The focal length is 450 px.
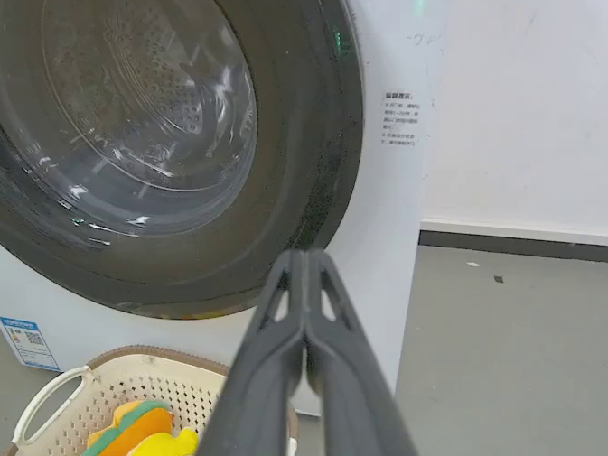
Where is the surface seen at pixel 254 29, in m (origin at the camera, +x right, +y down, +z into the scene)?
(-0.039, -0.157, 0.353)

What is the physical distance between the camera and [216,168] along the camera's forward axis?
19.43 inches

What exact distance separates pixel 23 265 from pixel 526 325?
848 mm

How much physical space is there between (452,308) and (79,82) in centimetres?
74.1

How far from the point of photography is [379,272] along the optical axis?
47.9 centimetres

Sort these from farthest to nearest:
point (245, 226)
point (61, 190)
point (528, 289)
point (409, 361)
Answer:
1. point (528, 289)
2. point (409, 361)
3. point (61, 190)
4. point (245, 226)

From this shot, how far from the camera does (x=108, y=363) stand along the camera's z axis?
0.585m

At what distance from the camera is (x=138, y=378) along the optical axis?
607mm

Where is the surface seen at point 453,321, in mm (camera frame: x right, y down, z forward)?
(286, 178, 847)

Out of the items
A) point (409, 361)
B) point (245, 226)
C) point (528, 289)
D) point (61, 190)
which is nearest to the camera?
point (245, 226)

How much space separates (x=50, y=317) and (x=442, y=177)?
0.775m

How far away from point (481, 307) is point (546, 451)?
1.003 ft

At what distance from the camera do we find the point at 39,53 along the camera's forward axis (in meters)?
0.466

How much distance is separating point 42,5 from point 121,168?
0.599 feet

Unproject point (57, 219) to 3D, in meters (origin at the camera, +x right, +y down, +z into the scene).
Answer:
(-0.292, -0.010, 0.517)

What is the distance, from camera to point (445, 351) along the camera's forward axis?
78.5 cm

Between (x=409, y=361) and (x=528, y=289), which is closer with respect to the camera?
(x=409, y=361)

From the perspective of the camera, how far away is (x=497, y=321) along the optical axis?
2.770 feet

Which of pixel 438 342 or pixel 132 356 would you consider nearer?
pixel 132 356

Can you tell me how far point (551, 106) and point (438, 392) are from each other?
0.568 metres

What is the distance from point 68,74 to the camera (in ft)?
1.574

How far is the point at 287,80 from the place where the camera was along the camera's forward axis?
36.1 cm

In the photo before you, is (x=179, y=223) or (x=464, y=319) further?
(x=464, y=319)
